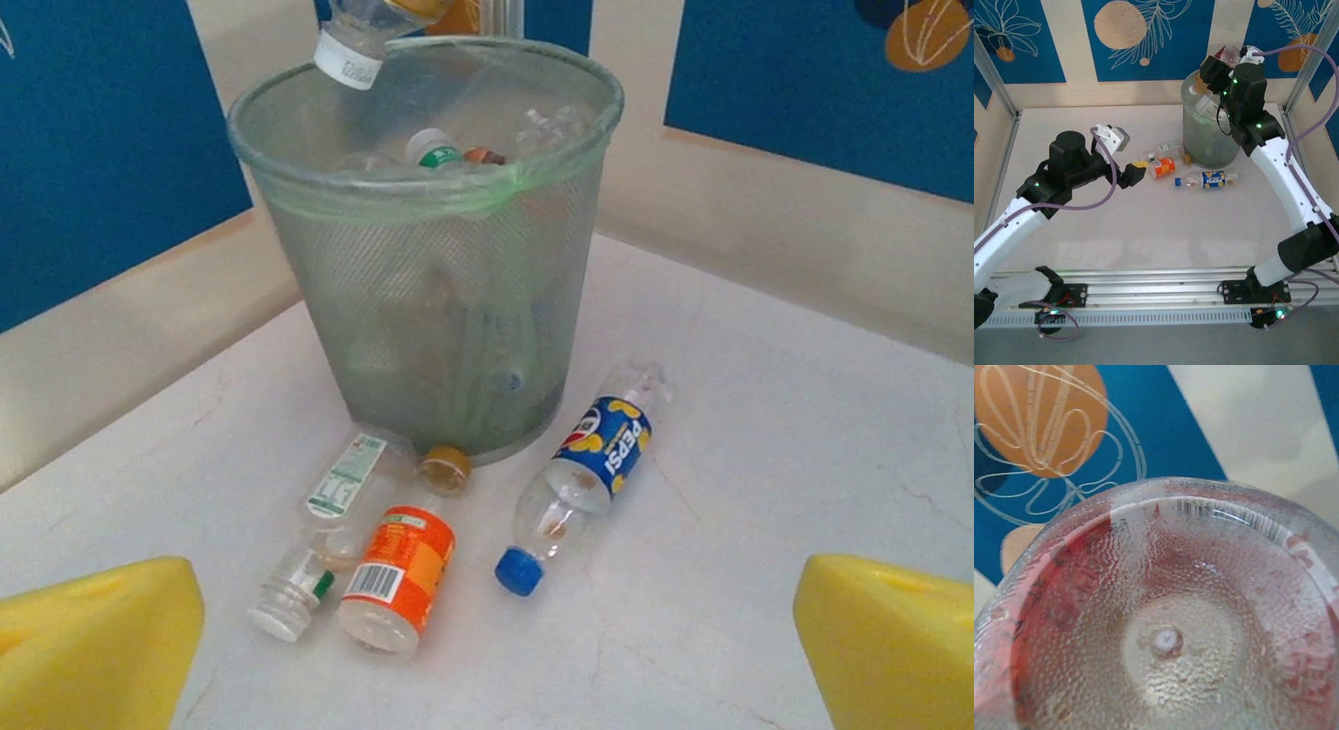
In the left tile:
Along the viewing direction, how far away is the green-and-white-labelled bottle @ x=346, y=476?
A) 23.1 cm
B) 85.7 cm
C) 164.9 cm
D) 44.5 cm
D

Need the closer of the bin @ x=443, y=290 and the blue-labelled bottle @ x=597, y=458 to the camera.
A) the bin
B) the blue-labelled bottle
A

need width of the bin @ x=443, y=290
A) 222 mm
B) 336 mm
A

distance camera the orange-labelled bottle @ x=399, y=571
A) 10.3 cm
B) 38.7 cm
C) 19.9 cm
B

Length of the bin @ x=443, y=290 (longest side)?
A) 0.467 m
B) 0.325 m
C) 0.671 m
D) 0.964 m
B

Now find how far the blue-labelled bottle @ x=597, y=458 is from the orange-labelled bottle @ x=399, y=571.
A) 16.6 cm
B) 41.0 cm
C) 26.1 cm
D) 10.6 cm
A

